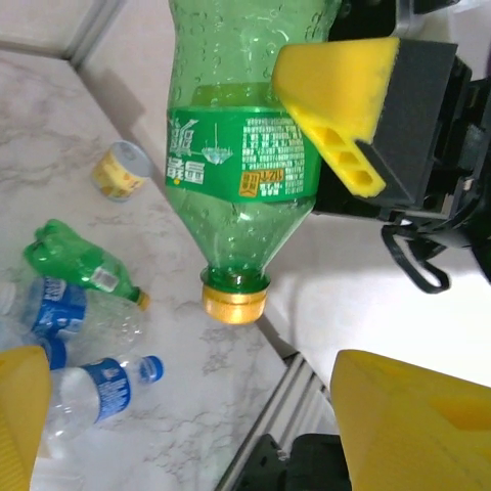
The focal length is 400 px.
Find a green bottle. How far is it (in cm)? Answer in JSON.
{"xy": [239, 153], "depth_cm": 14.1}
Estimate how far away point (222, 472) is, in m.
0.483
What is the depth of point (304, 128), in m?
0.142
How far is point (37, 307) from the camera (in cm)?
37.9
